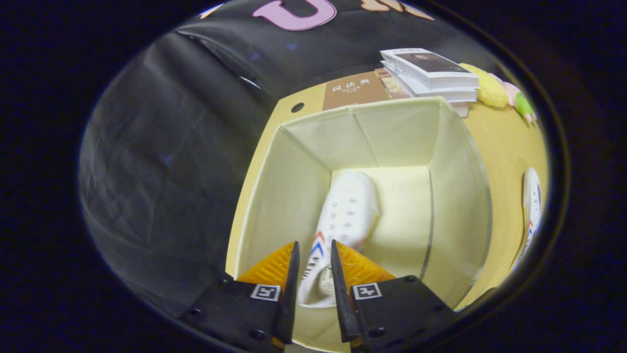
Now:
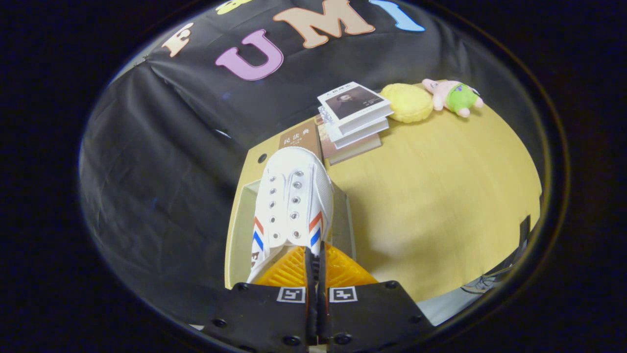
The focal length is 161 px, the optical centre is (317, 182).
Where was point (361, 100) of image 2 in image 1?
[443, 64]
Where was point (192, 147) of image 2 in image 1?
[211, 93]
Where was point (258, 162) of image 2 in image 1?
[292, 111]
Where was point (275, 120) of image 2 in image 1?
[317, 71]
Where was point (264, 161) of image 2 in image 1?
[300, 110]
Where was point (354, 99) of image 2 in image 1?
[434, 61]
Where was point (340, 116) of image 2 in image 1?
[424, 70]
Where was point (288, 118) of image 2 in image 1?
[335, 70]
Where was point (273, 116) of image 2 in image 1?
[316, 65]
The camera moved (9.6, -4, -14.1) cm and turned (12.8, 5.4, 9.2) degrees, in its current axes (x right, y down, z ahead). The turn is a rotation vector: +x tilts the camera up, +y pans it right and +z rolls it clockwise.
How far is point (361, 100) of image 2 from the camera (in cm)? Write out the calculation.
Same point in image 1: (443, 64)
Lens distortion: too large to triangulate
Depth ~ 40.8 cm
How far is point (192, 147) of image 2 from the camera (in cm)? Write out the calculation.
Same point in image 1: (211, 93)
Lens distortion: too large to triangulate
Depth ~ 64.5 cm
